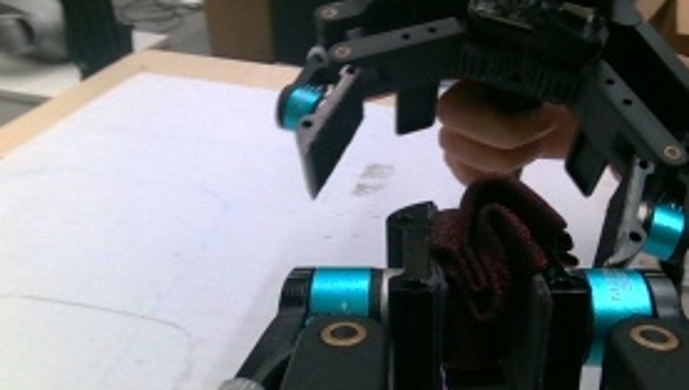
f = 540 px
Compare the surface at [205, 160] with the fabric @ [493, 252]: which one is closer to the camera?
Answer:
The fabric @ [493, 252].
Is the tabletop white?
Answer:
Yes, it's white.
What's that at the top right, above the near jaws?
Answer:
Another black gripper, with its jaws open.
Give me the range from the camera to the surface at [478, 264]. Measure in centimeters. No need to be exact.
Answer:
About 10 centimeters from the camera.
Give the 3D distance separating the surface at [680, 170] and the fabric @ [493, 252]. Measure in centimeters. No need to be exact.
Answer:
Around 9 centimeters.
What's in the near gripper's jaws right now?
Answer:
A dark red folded cloth.
Between the surface at [675, 249] and the surface at [297, 63], which is nearer the lens?
Answer:
Going with the surface at [675, 249].
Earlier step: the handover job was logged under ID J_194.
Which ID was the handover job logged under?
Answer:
The handover job was logged under J_194.
